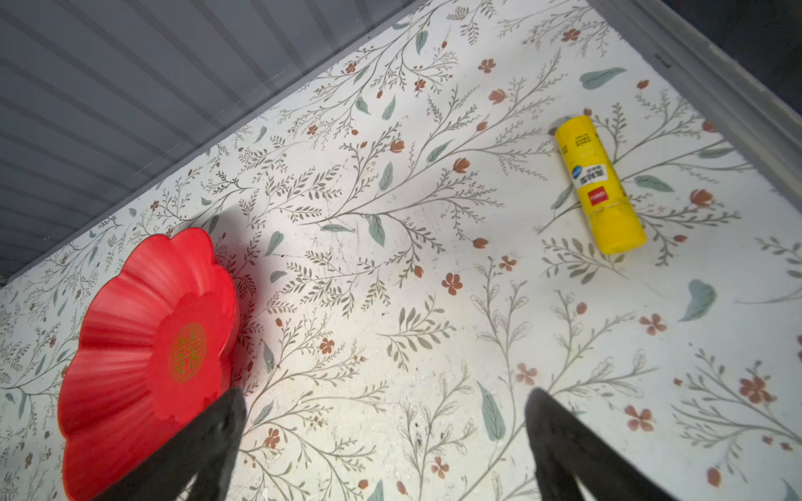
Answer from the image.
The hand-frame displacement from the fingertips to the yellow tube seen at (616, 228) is 15.2 cm right, 1.4 cm up and 10.4 cm forward.
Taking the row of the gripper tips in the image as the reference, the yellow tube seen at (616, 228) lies above it.
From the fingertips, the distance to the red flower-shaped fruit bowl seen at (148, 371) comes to 38.5 cm.
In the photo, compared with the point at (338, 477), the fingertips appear higher.
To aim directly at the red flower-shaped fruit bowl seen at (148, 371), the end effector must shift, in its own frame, down.
